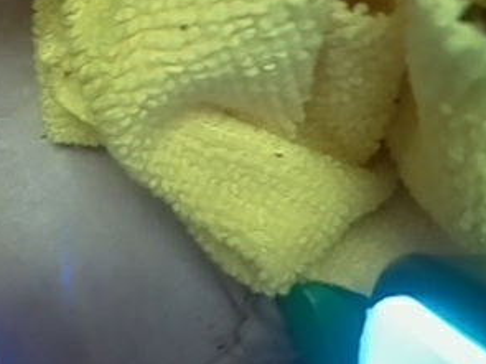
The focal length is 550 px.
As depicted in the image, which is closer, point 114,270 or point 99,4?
point 99,4

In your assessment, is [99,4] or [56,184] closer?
[99,4]

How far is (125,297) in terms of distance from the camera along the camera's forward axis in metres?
0.111

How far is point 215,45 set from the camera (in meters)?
0.065

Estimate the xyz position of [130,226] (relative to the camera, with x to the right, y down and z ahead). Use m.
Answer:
(-0.023, 0.009, 0.113)

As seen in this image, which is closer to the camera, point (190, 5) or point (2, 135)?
point (190, 5)

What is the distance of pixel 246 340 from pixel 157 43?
7.2 cm

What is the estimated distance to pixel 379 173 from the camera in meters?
0.100

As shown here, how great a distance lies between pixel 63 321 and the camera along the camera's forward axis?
0.348 ft

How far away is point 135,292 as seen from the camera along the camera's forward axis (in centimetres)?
11.2

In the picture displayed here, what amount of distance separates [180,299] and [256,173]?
1.54 inches

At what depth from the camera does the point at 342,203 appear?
0.096m

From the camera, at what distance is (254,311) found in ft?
0.386

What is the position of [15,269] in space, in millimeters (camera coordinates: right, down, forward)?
(-44, 18, 104)

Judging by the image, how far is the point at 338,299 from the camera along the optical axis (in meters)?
0.101

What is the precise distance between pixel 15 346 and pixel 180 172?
0.051 metres

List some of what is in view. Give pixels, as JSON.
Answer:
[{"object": "yellow cloth", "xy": [338, 91]}]
